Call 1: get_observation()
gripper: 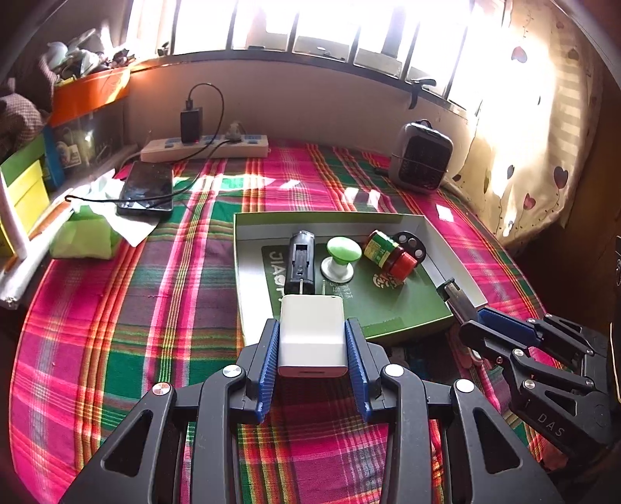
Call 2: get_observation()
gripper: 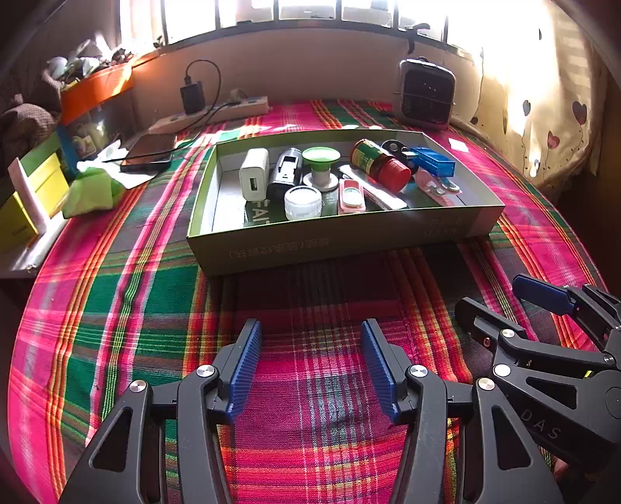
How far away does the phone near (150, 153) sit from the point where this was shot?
The phone near (150, 153) sits about 10.2in away.
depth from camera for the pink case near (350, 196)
The camera is 6.4in from the pink case near (350, 196).
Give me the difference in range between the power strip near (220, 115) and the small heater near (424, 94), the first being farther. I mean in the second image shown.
Around 2.5in, I think.
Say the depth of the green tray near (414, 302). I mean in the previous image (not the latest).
The green tray near (414, 302) sits about 9.1in away.
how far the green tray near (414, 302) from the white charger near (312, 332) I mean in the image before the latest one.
I'd say 6.4in.
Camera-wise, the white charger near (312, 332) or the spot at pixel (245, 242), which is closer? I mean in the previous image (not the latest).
Closer: the white charger near (312, 332)
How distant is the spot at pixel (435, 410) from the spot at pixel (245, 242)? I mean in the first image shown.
roughly 8.9in
